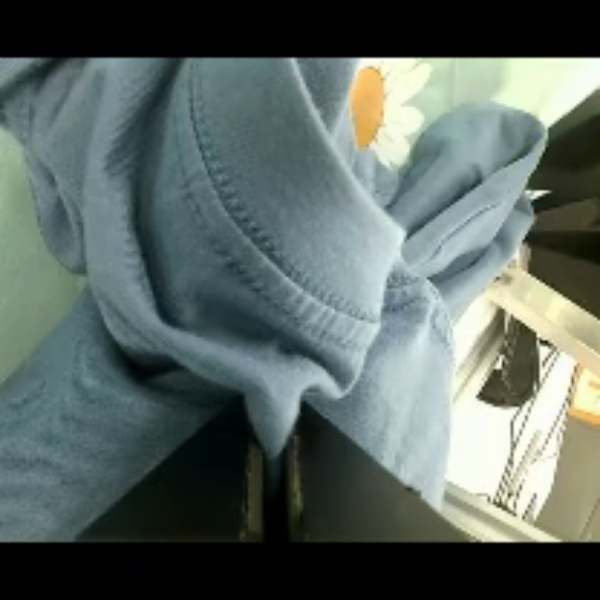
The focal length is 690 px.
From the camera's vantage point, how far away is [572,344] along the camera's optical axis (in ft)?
1.57

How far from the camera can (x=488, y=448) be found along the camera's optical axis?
718 mm

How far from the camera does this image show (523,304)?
50.1 centimetres

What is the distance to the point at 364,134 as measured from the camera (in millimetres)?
282

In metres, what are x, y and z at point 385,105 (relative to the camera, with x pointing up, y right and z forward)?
(0.081, 0.035, 0.289)

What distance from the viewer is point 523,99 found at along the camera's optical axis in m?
0.46

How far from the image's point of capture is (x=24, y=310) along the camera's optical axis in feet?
0.64

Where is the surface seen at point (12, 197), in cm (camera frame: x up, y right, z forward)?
(2.7, -7.5, 18.0)

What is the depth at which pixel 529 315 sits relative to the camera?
0.50 meters

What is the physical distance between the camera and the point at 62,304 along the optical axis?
0.20 metres

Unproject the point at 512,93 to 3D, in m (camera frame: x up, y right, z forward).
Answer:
(0.128, 0.131, 0.436)

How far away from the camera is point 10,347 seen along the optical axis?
0.645ft
